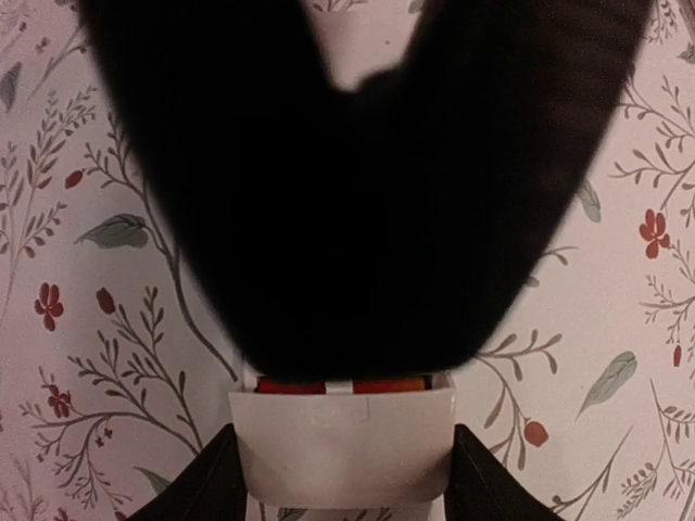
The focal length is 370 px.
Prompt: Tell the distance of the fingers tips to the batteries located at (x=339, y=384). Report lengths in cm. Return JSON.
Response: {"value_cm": 2}

